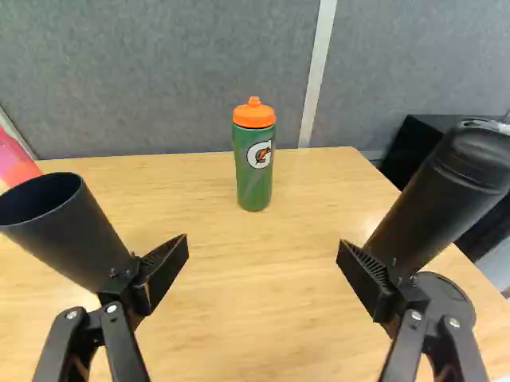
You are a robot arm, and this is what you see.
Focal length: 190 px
**Question:** Would the test x > width / 2 evaluate to true for the black tumbler at <463, 179>?
**Answer:** yes

**Question:** If this image were projected onto a thin screen and watched from behind the screen, would the black tumbler at <463, 179> appear to the left or right of the ribbed orange cap at <253, 114>?
**Answer:** left

